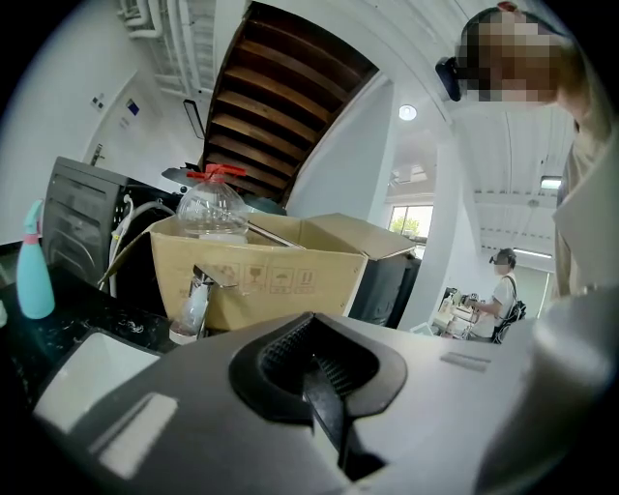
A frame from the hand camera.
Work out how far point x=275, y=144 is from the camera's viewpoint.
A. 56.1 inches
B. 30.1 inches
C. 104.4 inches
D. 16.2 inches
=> A.
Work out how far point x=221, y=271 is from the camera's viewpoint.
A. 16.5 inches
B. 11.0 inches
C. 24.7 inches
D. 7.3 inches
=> B.
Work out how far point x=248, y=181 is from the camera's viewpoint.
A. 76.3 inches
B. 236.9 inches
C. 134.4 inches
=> A.
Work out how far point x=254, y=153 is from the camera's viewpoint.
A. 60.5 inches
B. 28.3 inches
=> A.
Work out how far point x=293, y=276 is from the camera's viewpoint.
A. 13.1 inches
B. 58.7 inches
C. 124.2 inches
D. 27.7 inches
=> A.
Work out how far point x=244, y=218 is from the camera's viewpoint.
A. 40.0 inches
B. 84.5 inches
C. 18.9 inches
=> C.
